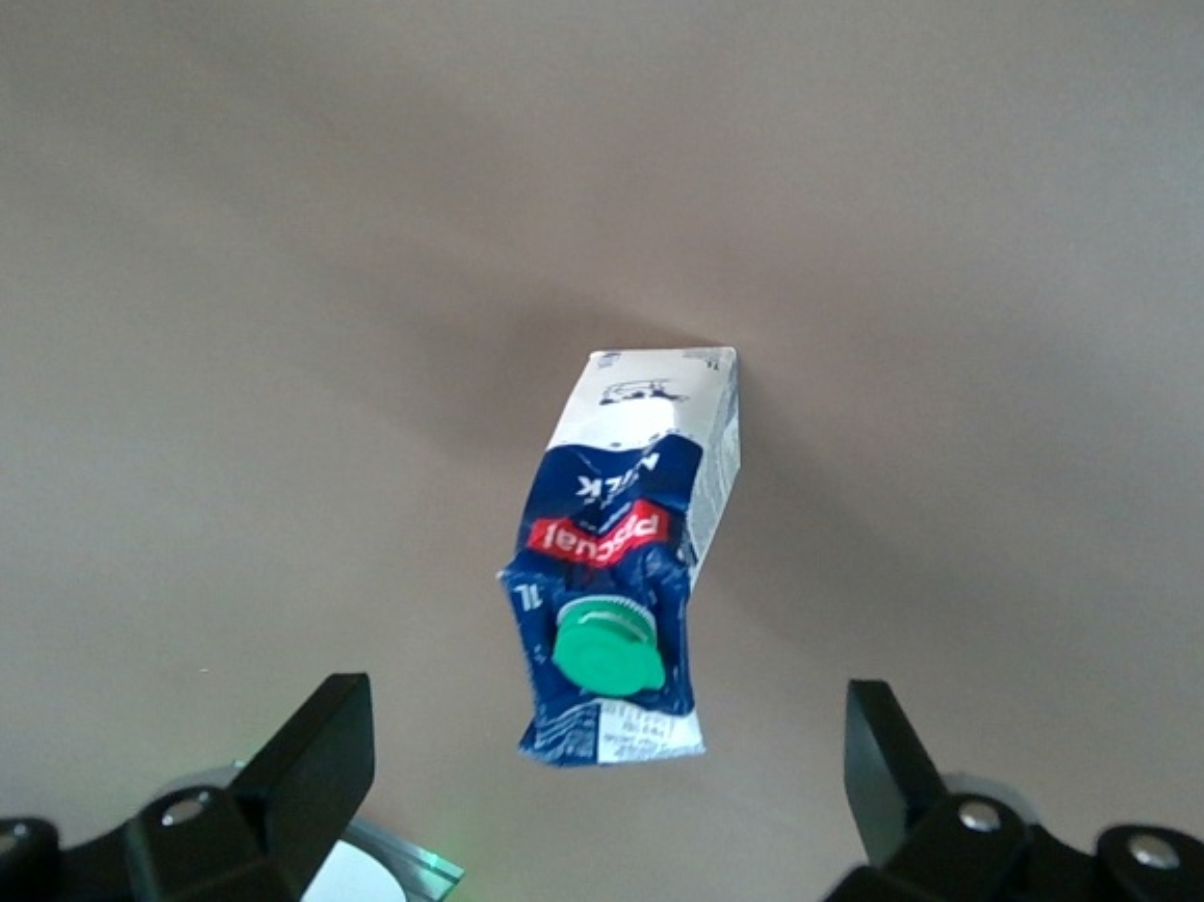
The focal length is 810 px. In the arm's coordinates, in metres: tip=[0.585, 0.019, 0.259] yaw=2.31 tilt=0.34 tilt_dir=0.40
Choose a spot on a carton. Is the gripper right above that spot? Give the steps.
Carton: pixel (622, 570)
Where the gripper would land: (700, 310)
Gap right in the image ≈ -0.013 m
Gap up in the image ≈ -0.029 m
Image right, in the arm's axes = (cos(yaw), sin(yaw)) = (cos(2.31), sin(2.31)) = (-0.674, 0.739)
Image up, in the arm's axes = (-sin(yaw), cos(yaw)) = (-0.739, -0.674)
Move = gap right · image right + gap up · image up = -0.013 · (-0.674, 0.739) + (-0.029) · (-0.739, -0.674) = (0.030, 0.010) m
Target = tip + move = (0.585, 0.019) + (0.030, 0.010) = (0.615, 0.029) m
Length of the move = √(0.030² + 0.010²) = 0.032 m
Lined up (within 0.02 m)? 0.032 ≥ 0.02, so no
